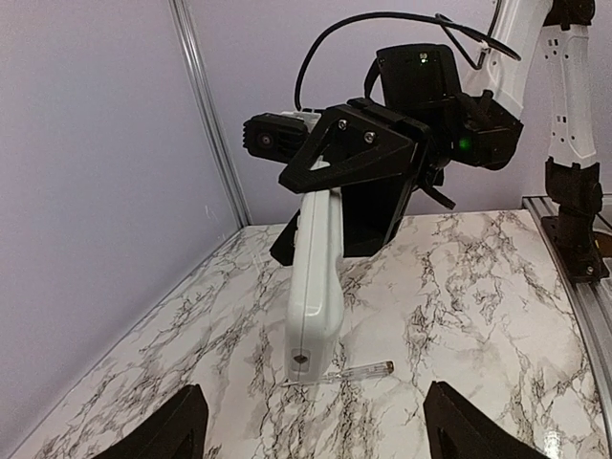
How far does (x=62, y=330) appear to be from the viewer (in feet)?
1.405

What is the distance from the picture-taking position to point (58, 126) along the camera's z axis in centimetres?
43.2

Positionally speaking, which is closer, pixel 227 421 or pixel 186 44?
pixel 227 421

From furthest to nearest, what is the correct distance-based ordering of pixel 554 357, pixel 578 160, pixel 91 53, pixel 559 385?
pixel 91 53 > pixel 578 160 > pixel 554 357 > pixel 559 385

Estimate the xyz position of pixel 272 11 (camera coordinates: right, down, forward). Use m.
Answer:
(-0.091, -0.511, 0.611)

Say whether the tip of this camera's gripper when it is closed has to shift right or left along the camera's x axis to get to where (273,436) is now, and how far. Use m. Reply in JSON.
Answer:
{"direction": "left", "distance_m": 0.041}

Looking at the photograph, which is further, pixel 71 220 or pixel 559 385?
pixel 71 220

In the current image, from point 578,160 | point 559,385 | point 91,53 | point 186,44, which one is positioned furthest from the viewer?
point 186,44

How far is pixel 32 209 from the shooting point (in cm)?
39.5

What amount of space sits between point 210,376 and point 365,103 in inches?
14.68

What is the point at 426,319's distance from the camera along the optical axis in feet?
1.278

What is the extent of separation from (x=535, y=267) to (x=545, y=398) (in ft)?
0.772

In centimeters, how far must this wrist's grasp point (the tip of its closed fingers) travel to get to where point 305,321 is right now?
2.7

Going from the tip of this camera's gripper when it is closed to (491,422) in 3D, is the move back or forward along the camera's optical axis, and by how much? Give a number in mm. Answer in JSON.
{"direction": "back", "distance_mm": 30}

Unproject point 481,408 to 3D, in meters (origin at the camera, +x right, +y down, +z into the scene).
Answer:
(0.164, 0.166, 0.252)

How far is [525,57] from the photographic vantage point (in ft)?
0.813

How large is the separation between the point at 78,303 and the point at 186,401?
54.5 centimetres

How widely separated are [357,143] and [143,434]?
18.6cm

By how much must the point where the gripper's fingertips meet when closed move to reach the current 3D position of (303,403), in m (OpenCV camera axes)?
(-0.010, 0.129, 0.229)

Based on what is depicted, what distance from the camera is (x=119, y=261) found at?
1.822 ft

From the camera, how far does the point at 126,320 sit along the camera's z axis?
0.552 metres

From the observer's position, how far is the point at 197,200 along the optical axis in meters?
0.762

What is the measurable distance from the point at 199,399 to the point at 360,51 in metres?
0.682

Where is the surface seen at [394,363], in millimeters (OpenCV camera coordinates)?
(94, 145, 340)

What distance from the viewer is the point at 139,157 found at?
0.606 metres

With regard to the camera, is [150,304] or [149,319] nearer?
[149,319]

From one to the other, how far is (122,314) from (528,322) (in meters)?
0.675
